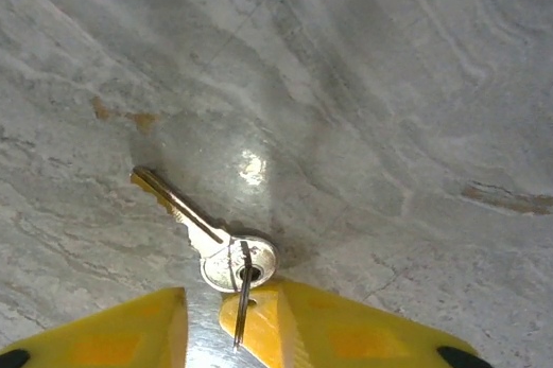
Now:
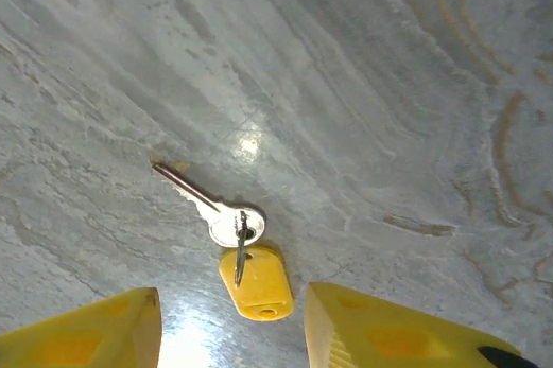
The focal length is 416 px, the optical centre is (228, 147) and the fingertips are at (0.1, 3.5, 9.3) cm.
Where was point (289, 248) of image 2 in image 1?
[319, 248]
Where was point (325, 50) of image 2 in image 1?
out of view
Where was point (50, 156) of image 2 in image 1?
out of view
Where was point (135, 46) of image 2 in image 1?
out of view
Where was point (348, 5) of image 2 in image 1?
out of view
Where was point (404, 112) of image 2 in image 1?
out of view
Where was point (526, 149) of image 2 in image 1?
out of view
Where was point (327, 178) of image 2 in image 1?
[376, 126]
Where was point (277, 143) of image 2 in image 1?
[297, 68]
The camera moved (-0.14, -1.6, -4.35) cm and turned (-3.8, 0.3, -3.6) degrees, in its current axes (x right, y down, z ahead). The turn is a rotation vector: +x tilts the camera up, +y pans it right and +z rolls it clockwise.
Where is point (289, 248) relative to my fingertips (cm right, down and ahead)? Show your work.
In image 1: (319, 248)
Lens distortion: small
Corrected for the turn = (319, 248) rotated by (3.8, -0.3, 3.6) degrees = (310, 224)
Parallax in y = 224 − 248 = -24 px
Pixels from centre = 224 − 147 = 77 px
Depth = (focal length × move down − pixels from centre × move ahead) ÷ parallax = (416 × (-1.6) − 77 × (-4.35)) ÷ (-24) = (-665.6 − (-334.95)) ÷ (-24) = -330.65 ÷ (-24) = 13.8 cm
Right of the camera = (x − centre x) × depth ÷ focal length = (289 − 228) × 13.8 ÷ 416 = 2.0 cm
Down from the camera = (y − centre y) × depth ÷ focal length = (248 − 147) × 13.8 ÷ 416 = 3.4 cm
From the fingertips = (right, down, depth) − fingertips = (2.0, 3.4, 13.8) − (0.1, 3.5, 9.3) = (1.9, -0.1, 4.5) cm
Between the fingers? no
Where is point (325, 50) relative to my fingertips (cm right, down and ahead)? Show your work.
In image 1: out of view, so can't triangulate
Depth ≈ 9.3 cm
Right of the camera = (x − centre x) × depth ÷ focal length = (325 − 228) × 9.3 ÷ 416 = 2.2 cm
Down from the camera = (y − centre y) × depth ÷ focal length = (50 − 147) × 9.3 ÷ 416 = -2.2 cm
From the fingertips = (right, down, depth) − fingertips = (2.2, -2.2, 9.3) − (0.1, 3.5, 9.3) = (2.1, -5.7, 0.0) cm
Between the fingers? no
